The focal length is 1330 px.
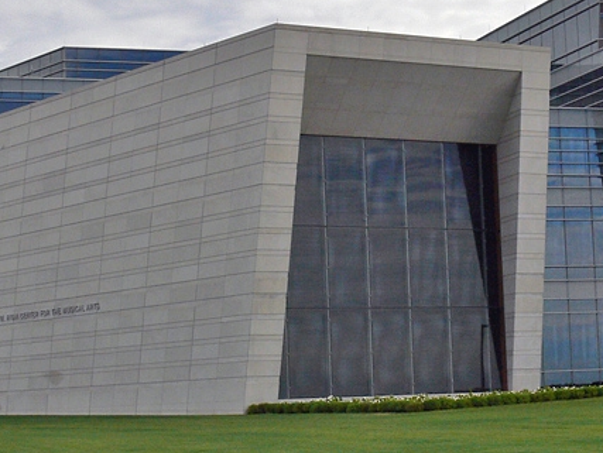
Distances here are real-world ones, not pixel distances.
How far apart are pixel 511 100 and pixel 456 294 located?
23.2 ft

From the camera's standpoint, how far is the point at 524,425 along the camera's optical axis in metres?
31.5

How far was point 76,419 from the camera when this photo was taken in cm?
4320

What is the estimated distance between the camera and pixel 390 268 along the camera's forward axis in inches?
1809

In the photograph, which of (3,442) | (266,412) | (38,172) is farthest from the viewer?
(38,172)

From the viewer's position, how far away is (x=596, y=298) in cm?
5682

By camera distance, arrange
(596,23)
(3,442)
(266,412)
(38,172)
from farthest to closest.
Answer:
(596,23), (38,172), (266,412), (3,442)

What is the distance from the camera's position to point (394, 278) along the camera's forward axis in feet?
151

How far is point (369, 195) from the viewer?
151ft

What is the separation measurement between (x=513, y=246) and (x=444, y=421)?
12599mm

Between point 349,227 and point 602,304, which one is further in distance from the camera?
point 602,304

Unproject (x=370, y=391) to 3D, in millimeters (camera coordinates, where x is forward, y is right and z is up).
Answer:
(45390, 2368, -5615)

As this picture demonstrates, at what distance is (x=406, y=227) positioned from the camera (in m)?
46.4

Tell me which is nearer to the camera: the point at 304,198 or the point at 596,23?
the point at 304,198

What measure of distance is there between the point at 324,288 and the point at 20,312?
13903mm

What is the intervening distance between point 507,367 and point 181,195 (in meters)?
12.7

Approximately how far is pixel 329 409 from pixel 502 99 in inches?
515

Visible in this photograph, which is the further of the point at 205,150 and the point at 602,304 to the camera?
the point at 602,304

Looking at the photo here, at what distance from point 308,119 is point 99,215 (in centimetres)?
913

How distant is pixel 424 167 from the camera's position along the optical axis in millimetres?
46979

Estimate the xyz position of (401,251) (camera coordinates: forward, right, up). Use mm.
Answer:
(46176, 3494, -884)

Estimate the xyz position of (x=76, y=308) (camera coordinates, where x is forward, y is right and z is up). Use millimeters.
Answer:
(49286, -8134, -2965)

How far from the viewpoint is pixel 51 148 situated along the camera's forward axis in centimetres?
5214
